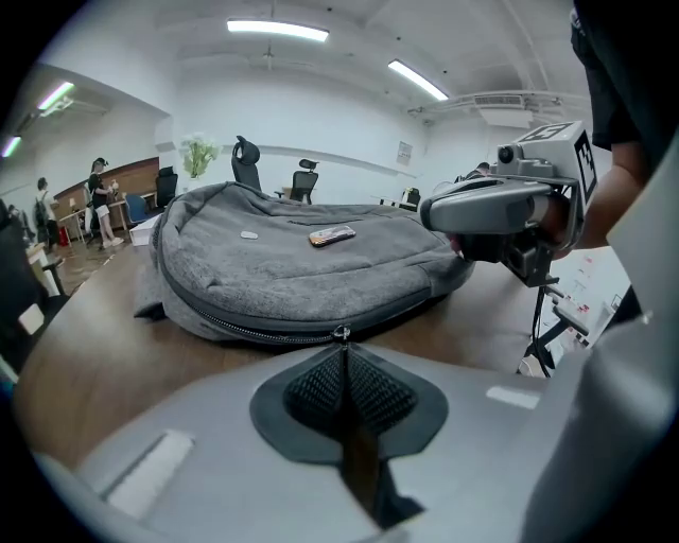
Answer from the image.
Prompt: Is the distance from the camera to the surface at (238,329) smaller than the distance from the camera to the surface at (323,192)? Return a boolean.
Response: True

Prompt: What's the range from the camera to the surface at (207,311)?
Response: 0.08 m.

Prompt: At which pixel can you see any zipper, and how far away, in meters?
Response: (255,330), 0.09 m

